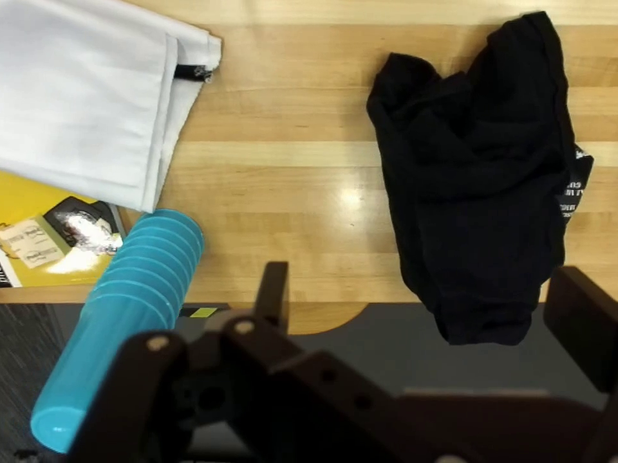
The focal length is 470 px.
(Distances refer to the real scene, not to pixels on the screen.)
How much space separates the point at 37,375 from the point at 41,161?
2.11 metres

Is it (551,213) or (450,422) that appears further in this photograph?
(551,213)

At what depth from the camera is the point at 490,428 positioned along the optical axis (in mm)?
84

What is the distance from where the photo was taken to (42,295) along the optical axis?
0.57m

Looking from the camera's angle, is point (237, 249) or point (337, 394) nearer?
point (337, 394)

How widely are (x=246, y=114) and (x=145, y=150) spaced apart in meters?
0.10

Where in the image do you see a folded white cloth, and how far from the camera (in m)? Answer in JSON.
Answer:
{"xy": [51, 96], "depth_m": 0.409}

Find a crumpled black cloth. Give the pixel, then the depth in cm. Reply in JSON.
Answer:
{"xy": [475, 180], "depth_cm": 33.9}

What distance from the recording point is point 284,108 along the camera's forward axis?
17.28 inches

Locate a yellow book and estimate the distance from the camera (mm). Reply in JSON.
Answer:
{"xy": [38, 226], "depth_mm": 495}

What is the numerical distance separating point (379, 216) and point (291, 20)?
208 mm

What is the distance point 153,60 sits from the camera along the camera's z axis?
39.6cm

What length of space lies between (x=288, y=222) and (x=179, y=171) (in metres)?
0.12

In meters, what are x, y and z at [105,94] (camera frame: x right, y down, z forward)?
(-0.173, -0.117, 0.412)

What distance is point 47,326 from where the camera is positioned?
2.02 metres

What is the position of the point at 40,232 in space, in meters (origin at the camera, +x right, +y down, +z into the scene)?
(-0.274, 0.001, 0.499)

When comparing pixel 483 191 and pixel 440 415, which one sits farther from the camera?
pixel 483 191

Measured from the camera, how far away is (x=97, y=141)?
437 millimetres

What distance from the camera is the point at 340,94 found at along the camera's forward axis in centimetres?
43.0

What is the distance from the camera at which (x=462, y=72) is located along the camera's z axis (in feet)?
1.26
